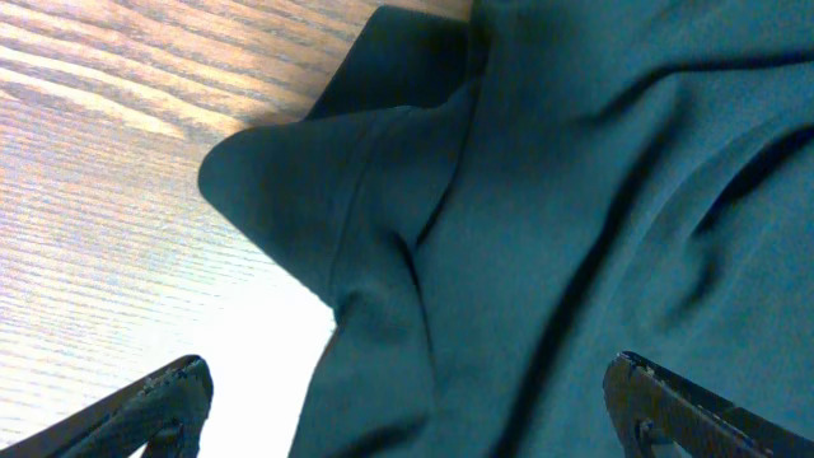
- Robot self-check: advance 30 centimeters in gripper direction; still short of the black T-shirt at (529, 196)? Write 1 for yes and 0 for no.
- 0
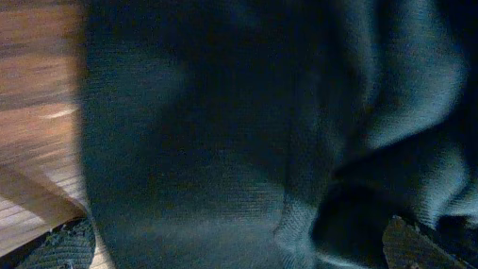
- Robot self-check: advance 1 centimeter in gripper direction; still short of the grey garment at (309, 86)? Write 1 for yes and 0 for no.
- 1
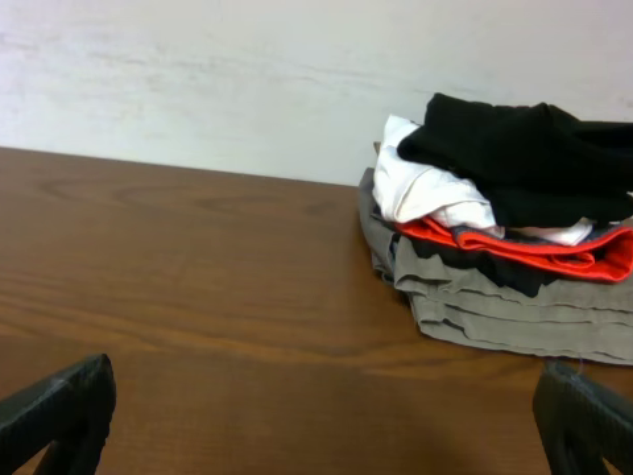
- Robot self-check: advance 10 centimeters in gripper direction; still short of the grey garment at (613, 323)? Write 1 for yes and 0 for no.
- 1
